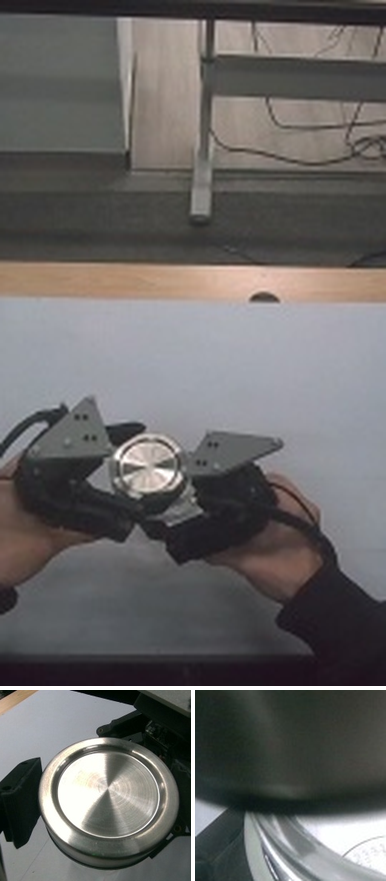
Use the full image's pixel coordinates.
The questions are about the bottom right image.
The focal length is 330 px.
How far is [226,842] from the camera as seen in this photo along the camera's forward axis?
0.075 metres

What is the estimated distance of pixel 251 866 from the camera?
0.080 m

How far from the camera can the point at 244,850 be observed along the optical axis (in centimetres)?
8.0

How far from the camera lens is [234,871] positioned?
7.6cm

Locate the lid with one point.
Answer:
(356, 704)
